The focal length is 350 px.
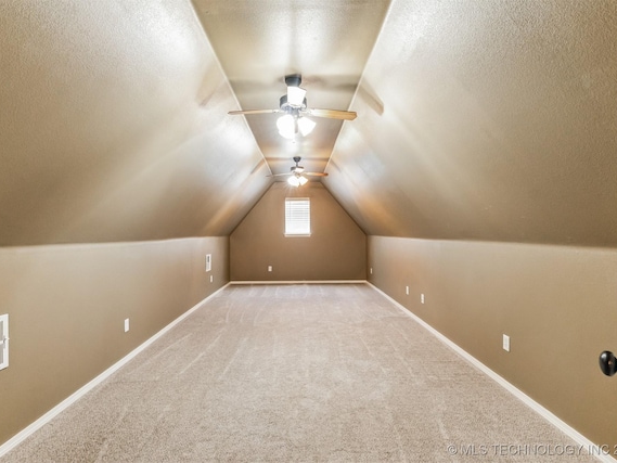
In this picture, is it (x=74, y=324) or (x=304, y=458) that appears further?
(x=74, y=324)

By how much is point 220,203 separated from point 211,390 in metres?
3.29

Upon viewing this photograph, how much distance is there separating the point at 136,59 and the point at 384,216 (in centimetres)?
444

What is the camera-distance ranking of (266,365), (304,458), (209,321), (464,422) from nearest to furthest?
(304,458), (464,422), (266,365), (209,321)

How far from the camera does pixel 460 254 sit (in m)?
3.71

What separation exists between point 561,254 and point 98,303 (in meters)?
3.50

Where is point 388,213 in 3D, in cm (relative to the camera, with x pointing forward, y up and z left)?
(527, 28, -120)

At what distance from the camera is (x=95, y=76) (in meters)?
1.65

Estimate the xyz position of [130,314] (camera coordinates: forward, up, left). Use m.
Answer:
(3.47, -0.85, 1.81)

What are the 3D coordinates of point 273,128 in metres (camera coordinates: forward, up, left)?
(3.90, 1.16, 0.39)

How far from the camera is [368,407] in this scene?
2.49m

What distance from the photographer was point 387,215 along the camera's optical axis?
5.41 meters

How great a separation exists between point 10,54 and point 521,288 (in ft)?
10.7

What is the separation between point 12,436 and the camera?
2011 mm

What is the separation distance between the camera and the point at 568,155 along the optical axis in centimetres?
171

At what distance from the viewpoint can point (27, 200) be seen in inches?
74.1

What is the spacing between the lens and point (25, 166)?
1692mm

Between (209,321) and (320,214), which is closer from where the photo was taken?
(209,321)

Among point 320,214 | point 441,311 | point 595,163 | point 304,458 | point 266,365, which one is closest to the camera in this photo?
point 595,163

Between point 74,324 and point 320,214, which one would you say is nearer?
point 74,324

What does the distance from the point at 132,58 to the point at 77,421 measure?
231cm

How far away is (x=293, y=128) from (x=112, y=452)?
241 cm

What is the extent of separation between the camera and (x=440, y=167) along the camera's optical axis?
2.87 m
